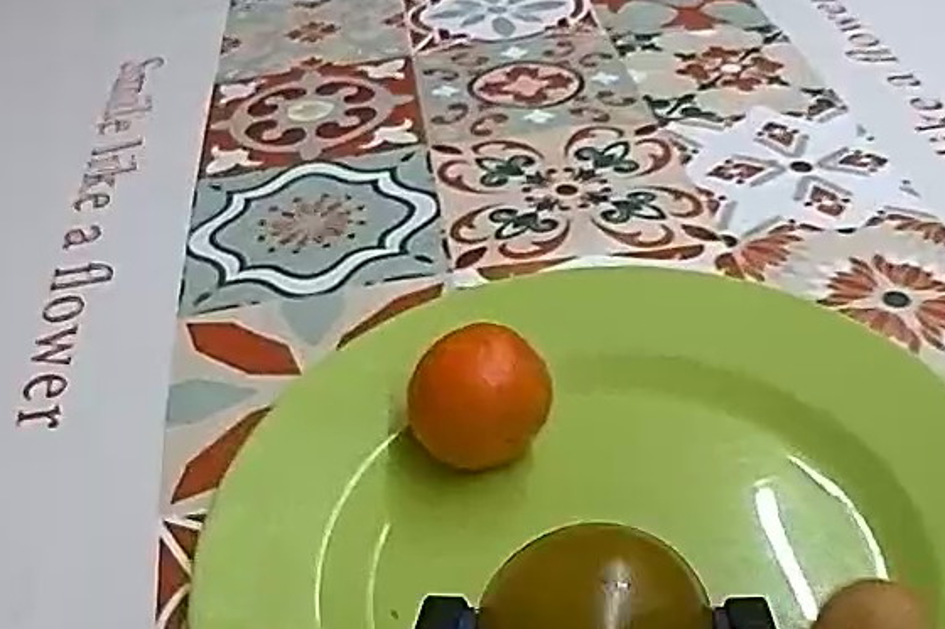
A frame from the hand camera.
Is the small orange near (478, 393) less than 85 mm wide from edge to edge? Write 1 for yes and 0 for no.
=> 1
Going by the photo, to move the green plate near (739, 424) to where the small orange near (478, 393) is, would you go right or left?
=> left
